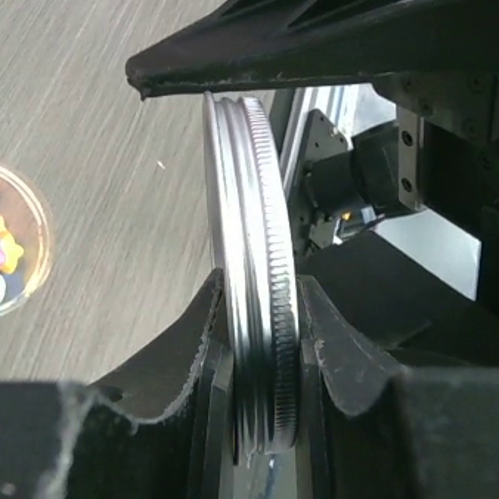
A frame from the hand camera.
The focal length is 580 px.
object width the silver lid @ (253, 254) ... 1.1 centimeters
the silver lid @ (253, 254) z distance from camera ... 9.7 centimeters
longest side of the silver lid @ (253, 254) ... 7.2 centimeters
